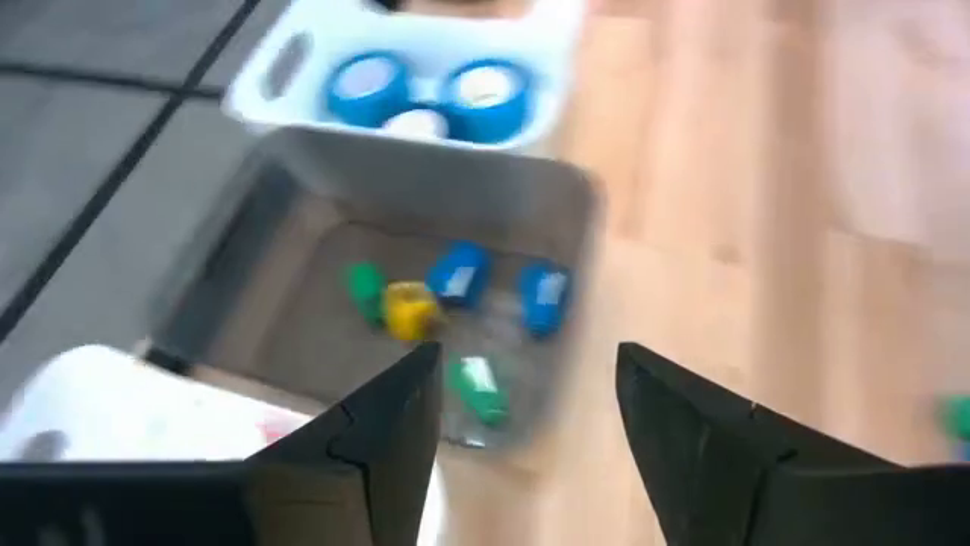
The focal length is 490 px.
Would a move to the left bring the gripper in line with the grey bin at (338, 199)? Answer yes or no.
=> yes
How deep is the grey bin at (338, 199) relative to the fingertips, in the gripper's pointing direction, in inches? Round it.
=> ~9in
